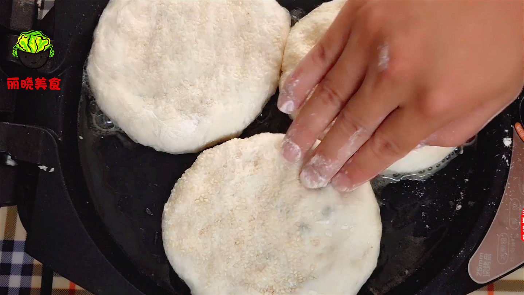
lens-to-dough seen at (419, 159) distance: 32.1 centimeters
